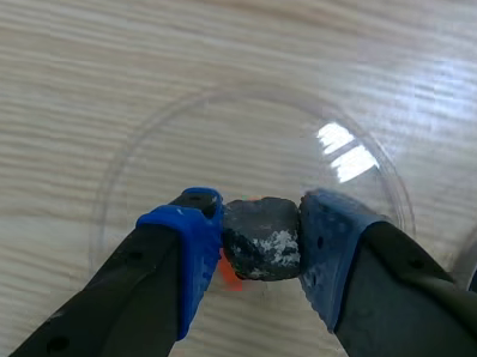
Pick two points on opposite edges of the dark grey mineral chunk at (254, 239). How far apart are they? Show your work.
True size: about 2.3 cm
Endpoints: (223, 241), (298, 238)
Size in the image = sqrt((298 - 223)^2 + (241 - 238)^2) = 75 px
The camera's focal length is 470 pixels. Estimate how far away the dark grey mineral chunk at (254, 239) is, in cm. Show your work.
Distance = focal length * true size / size in the image = 470 * 2.3 / 75 = 14.4 cm
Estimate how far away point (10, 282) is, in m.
0.144
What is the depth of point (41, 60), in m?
0.148
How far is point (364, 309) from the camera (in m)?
0.111
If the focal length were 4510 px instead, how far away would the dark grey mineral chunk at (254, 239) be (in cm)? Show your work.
Distance = focal length * true size / size in the image = 4510 * 2.3 / 75 = 138.3 cm
